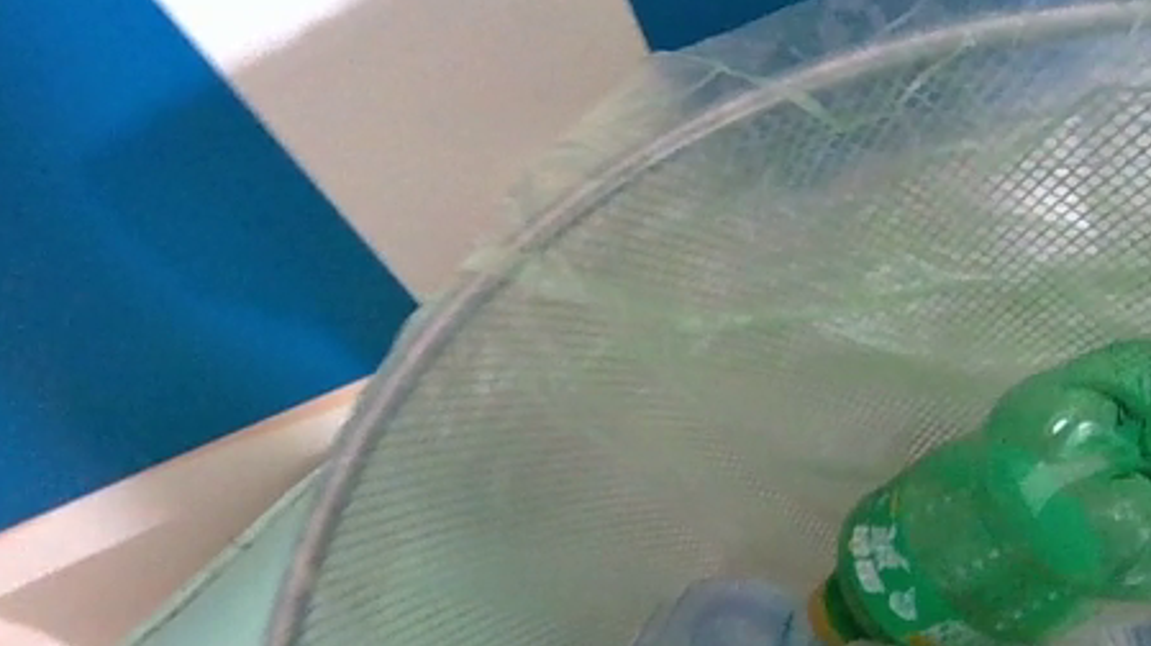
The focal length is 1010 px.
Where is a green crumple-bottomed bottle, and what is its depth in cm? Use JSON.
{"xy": [1049, 531], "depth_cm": 24.3}
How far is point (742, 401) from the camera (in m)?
0.273
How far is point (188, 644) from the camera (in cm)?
47.6
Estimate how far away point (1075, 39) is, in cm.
19.1
